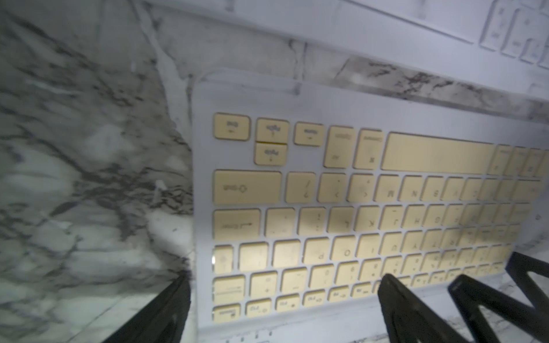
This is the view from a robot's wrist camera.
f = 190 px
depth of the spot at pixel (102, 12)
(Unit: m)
About 0.061 metres.
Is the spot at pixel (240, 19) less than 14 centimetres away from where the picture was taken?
yep
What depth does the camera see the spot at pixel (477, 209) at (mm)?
Its depth is about 126 millimetres.
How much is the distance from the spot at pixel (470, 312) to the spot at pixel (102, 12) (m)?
About 0.190 metres apart.
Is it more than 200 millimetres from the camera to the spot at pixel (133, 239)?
nope
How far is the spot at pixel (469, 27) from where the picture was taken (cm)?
8.8 centimetres from the camera.
